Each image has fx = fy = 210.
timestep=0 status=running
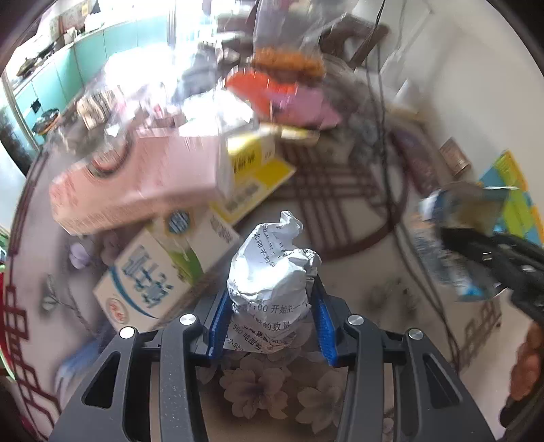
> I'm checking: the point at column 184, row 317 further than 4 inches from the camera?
no
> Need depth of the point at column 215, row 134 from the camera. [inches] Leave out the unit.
4.6
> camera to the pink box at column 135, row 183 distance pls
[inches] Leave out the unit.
4.1
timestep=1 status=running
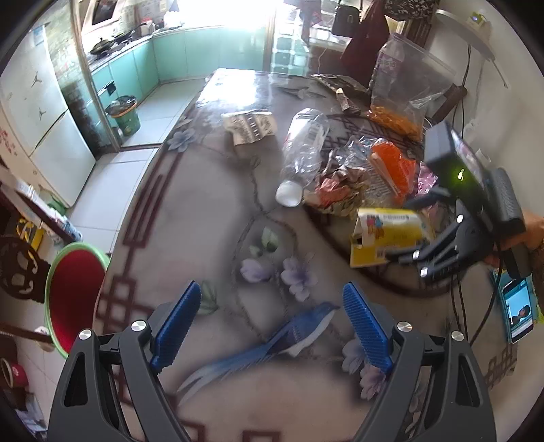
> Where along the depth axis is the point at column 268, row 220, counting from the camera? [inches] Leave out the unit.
10.5
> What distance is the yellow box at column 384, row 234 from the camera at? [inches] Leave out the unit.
8.5
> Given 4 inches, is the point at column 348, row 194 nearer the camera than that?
no
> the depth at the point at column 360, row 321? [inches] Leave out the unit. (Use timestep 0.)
2.9
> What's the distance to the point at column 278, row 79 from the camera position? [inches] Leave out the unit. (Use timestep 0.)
13.2
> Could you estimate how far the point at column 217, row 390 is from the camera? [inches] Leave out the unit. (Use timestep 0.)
5.0
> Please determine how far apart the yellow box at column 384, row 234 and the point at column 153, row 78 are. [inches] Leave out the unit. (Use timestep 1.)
114.9
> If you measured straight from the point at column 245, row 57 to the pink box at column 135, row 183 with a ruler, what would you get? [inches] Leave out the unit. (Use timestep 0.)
17.7
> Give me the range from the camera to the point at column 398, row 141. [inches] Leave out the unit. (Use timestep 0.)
12.2
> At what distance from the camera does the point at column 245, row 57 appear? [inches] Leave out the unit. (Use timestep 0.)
14.1
